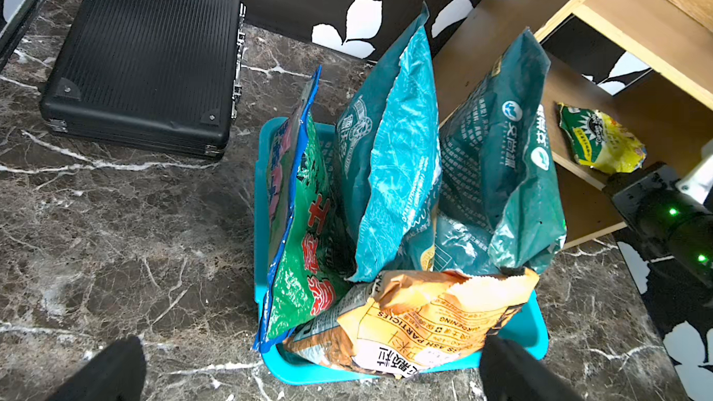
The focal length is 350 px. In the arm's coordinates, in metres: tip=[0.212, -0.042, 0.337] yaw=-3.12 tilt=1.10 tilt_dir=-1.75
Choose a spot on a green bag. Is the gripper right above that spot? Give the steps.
Green bag: pixel (501, 219)
Where the gripper would land: (194, 396)
Offset right in the image ≈ 0.173 m
Offset up in the image ≈ 0.095 m
Image right, in the arm's axes = (cos(yaw), sin(yaw)) = (cos(-3.12), sin(-3.12)) = (-1.000, -0.022)
Image up, in the arm's axes = (-sin(yaw), cos(yaw)) = (0.022, -1.000)
Move = offset right × image right + offset up × image up = 0.173 × (-1.000, -0.022) + 0.095 × (0.022, -1.000) = (-0.171, -0.099) m
Goal = tip + move = (0.212, -0.042) + (-0.171, -0.099) = (0.041, -0.141) m
Distance to move = √((-0.171)² + (-0.099)²) = 0.198 m
Lined up (within 0.02 m)? 0.198 ≥ 0.02, so no
